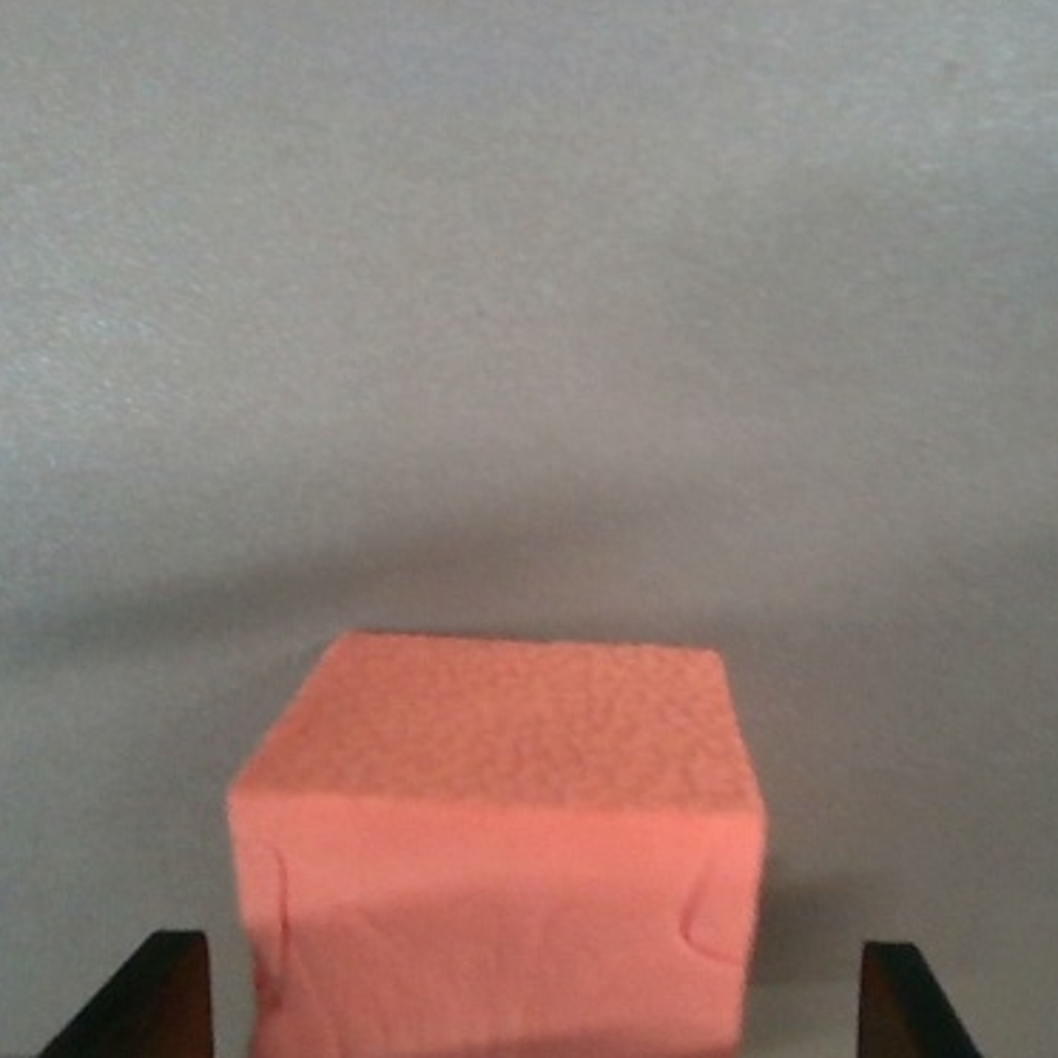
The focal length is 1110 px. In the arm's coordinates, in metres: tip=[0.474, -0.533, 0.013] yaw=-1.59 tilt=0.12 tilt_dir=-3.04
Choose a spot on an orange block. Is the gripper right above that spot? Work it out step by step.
Orange block: pixel (499, 974)
Where the gripper would land: (537, 1003)
Error right in the image ≈ -0.002 m
Error up in the image ≈ 0.029 m
Image right, in the arm's axes = (cos(yaw), sin(yaw)) = (cos(-1.59), sin(-1.59)) = (-0.019, -1.000)
Image up, in the arm's axes = (-sin(yaw), cos(yaw)) = (1.000, -0.019)
Move = error right × image right + error up × image up = -0.002 × (-0.019, -1.000) + 0.029 × (1.000, -0.019) = (0.029, 0.001) m
Target = tip + move = (0.474, -0.533) + (0.029, 0.001) = (0.503, -0.532) m
Distance to move = √(0.029² + 0.001²) = 0.029 m
Lined up (within 0.02 m)? 0.029 ≥ 0.02, so no
